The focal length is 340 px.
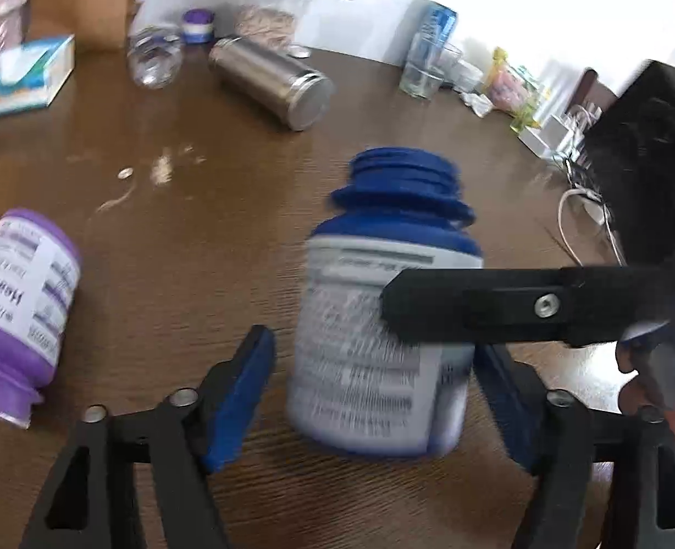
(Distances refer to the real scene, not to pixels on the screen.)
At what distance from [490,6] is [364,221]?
716mm

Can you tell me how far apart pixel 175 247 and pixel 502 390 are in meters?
0.204

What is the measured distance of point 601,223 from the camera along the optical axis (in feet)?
1.504

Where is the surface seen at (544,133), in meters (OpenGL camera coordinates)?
(0.381, 0.257, -0.504)

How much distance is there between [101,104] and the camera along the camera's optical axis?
261 millimetres

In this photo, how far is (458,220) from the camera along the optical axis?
107mm

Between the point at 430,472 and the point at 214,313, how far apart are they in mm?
159

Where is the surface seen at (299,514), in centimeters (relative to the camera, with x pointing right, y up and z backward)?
(-2.3, -12.4, -14.2)

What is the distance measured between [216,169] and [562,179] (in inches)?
22.84

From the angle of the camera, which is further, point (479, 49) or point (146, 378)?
point (479, 49)

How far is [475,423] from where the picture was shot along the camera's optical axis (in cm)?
19.9

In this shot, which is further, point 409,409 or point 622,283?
point 409,409

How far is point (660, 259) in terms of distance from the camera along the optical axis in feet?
0.289

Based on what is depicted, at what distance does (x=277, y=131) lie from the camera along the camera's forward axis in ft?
1.030

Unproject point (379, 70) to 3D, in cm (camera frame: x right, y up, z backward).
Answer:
(6.9, 36.1, -52.4)

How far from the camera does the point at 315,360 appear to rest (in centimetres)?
10.5

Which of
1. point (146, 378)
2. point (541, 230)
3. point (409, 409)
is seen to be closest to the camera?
point (409, 409)

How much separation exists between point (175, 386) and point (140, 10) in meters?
0.542

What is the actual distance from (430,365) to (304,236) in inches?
6.69

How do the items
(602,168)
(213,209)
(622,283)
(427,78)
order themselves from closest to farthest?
(622,283)
(602,168)
(213,209)
(427,78)

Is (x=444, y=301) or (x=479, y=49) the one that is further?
(x=479, y=49)

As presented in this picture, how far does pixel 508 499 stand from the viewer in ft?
0.555

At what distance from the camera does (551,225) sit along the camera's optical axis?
1.270 feet
